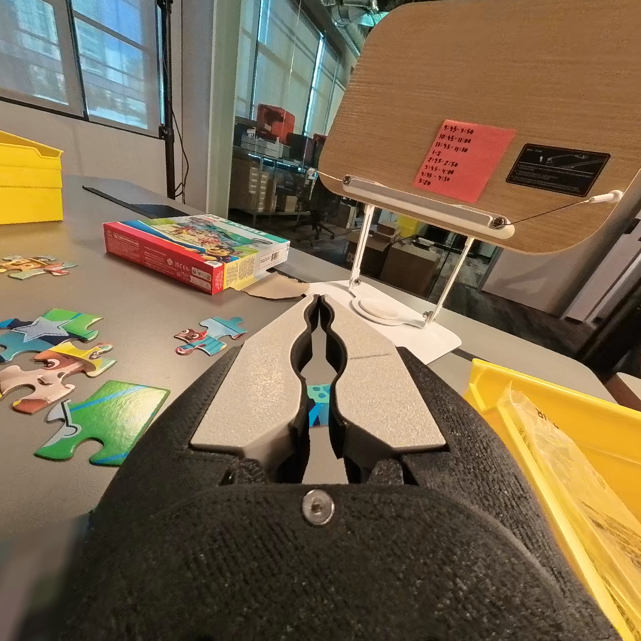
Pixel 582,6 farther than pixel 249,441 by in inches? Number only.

7.4

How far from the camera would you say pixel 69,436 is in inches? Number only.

6.2

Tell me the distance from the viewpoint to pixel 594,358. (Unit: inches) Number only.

83.6

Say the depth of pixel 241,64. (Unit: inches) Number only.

134.6

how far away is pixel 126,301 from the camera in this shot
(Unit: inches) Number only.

11.4

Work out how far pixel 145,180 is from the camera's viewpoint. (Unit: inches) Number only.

114.7

